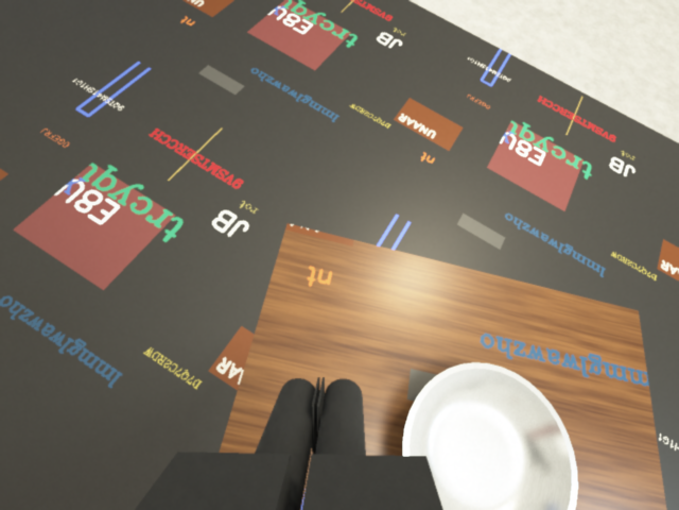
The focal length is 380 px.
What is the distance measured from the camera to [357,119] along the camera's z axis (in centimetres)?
30.4

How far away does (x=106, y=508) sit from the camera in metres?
0.182

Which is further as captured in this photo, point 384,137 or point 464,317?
point 384,137

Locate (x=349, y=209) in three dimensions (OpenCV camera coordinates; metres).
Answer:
(0.007, -0.032, 0.269)

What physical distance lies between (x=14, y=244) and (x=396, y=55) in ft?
1.051

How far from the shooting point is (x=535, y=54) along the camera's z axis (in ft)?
6.178

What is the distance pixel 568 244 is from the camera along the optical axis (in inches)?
11.21

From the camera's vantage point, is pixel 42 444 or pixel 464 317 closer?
pixel 42 444

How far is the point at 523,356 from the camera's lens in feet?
0.800

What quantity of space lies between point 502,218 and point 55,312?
298mm

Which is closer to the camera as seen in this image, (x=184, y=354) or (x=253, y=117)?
(x=184, y=354)

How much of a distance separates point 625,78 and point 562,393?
2.338 meters

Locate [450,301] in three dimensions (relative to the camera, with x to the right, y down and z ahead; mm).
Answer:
(74, 31, 252)

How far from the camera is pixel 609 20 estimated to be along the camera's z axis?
2.100 meters

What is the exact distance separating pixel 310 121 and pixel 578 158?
229 mm

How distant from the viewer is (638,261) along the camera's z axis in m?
0.288

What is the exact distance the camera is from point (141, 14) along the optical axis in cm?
31.5
